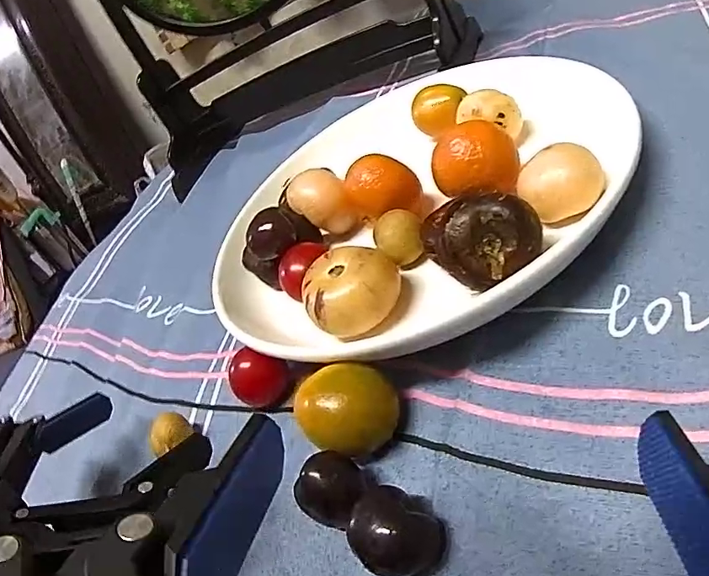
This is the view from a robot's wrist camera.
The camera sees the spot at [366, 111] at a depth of 15 in.
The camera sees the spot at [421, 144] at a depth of 14 in.
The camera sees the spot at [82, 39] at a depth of 55 in.
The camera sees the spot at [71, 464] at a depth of 13 in.
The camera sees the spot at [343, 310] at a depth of 9 in.
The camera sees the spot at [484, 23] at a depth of 18 in.
